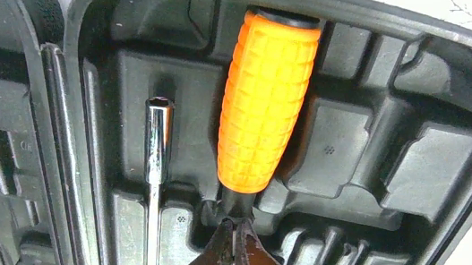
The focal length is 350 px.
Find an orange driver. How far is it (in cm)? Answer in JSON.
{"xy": [270, 98], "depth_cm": 9.6}
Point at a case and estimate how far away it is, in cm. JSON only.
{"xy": [350, 142], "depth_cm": 11.4}
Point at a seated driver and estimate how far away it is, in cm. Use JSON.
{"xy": [157, 169], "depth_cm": 12.8}
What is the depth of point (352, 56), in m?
0.113
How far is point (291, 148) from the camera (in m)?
0.122
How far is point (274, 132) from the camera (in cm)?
10.4
